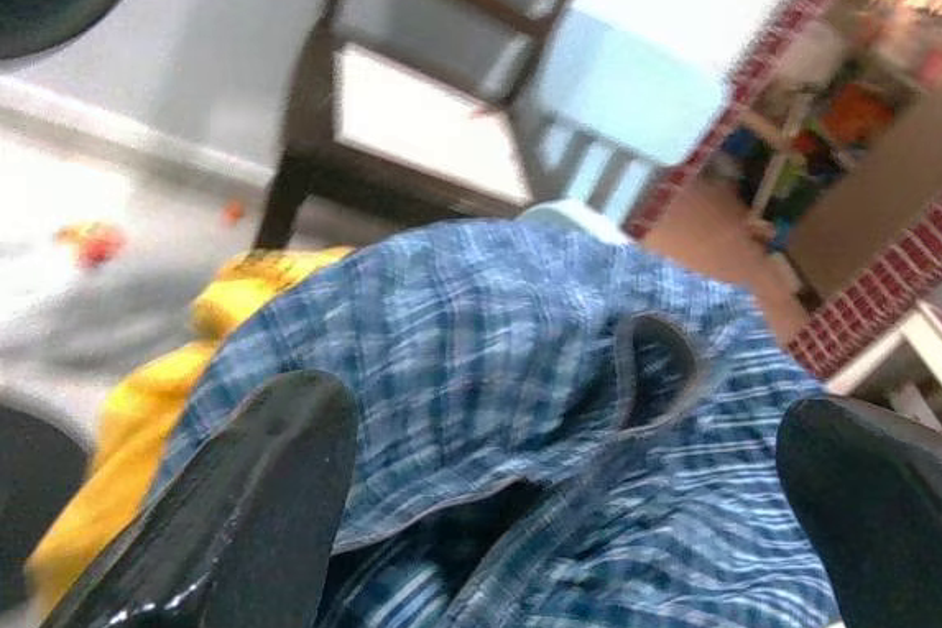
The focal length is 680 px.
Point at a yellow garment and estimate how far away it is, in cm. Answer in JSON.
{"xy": [143, 405], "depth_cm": 27.0}
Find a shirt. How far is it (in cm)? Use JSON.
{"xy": [571, 561], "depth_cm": 27.2}
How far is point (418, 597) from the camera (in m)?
0.229
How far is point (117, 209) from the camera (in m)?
1.113
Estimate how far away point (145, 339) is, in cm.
98.3
